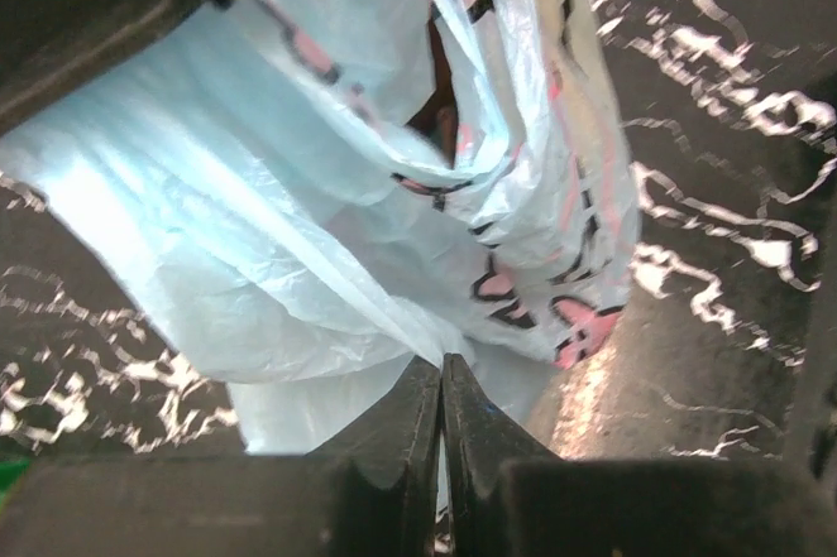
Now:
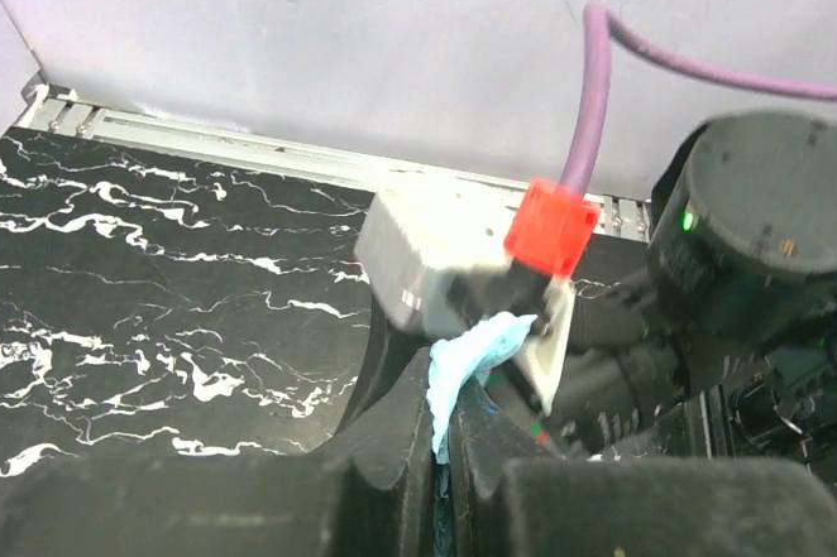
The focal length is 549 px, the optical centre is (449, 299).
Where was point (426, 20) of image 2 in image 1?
out of view
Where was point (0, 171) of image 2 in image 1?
out of view
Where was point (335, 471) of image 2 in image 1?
on the gripper
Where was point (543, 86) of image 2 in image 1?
out of view
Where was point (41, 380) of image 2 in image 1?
out of view
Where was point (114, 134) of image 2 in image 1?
out of view
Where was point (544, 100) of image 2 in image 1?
out of view
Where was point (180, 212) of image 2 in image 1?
out of view
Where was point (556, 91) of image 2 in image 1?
out of view
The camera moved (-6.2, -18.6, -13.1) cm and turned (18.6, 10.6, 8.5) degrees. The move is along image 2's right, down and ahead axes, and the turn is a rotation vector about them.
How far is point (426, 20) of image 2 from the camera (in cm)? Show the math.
Match in image 1: out of view, so can't triangulate
Depth by eye: about 50.2 cm
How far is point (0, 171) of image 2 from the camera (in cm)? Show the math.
Match in image 1: out of view, so can't triangulate
Depth by eye: about 53.0 cm
